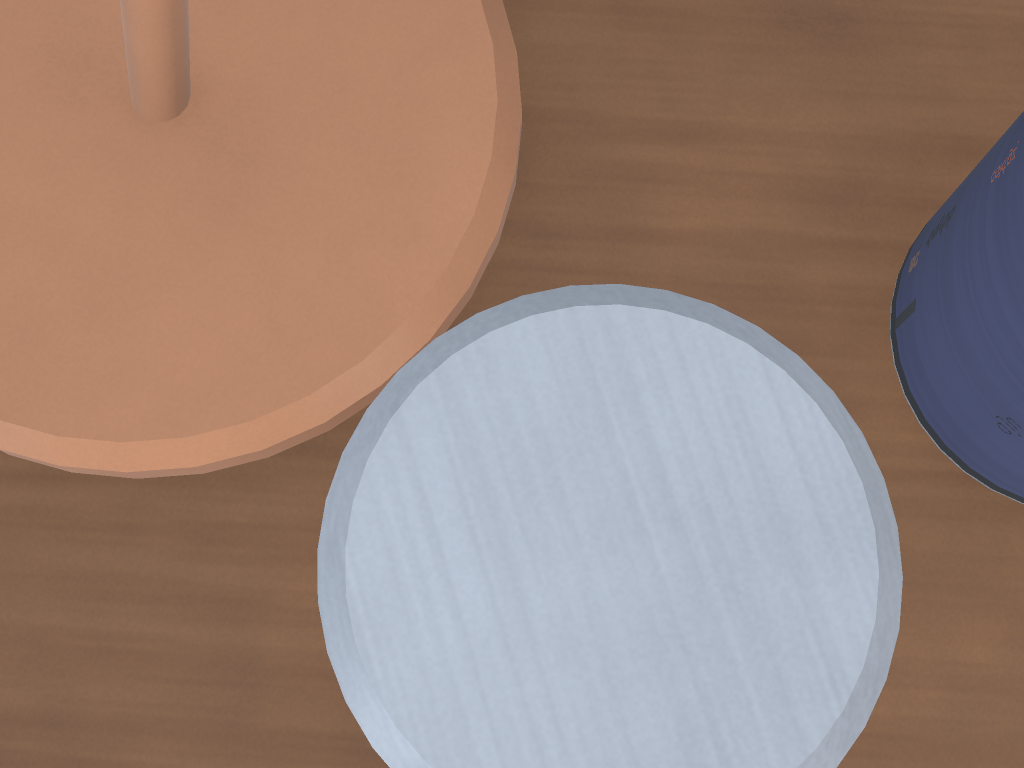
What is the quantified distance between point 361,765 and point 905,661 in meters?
0.110

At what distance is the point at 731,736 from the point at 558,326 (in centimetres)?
5.5

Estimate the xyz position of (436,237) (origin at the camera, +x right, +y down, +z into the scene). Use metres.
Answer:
(-0.015, -0.029, 0.278)

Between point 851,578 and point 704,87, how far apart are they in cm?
16.0

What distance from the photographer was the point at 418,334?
0.277 m

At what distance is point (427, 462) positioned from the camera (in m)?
0.174

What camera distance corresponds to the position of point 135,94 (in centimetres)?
27.6

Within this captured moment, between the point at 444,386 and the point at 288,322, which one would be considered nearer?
the point at 444,386

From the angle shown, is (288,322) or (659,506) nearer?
(659,506)

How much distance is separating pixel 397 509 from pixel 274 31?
0.490ft

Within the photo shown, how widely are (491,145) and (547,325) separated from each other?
0.367 feet

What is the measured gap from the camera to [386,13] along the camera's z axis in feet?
0.948

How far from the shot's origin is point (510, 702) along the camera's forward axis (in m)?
0.168

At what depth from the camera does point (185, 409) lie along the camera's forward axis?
270 millimetres

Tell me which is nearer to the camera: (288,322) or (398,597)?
(398,597)

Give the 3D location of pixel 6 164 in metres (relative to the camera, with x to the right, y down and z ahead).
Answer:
(-0.102, -0.044, 0.281)

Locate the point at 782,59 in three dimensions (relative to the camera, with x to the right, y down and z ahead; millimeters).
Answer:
(60, -71, 306)

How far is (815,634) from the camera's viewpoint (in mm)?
170

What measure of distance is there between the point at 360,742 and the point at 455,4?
151 millimetres

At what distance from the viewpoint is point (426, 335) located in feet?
0.911

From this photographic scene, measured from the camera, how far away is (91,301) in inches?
10.82
